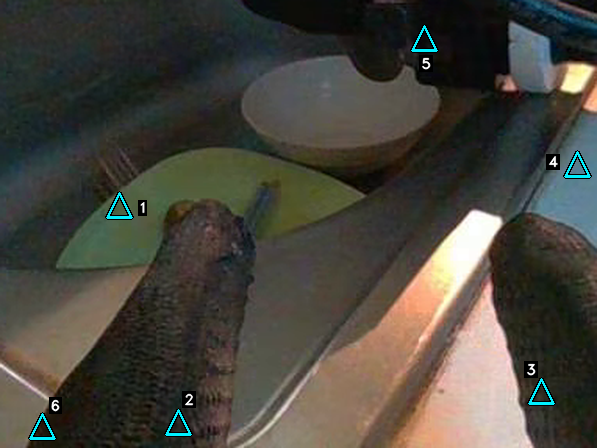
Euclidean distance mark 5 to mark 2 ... 18 cm.
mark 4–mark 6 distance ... 18 cm.
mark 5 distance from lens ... 21 cm.
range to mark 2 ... 6 cm.
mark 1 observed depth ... 45 cm.
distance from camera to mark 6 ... 6 cm.
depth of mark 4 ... 20 cm.
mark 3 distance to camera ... 8 cm.
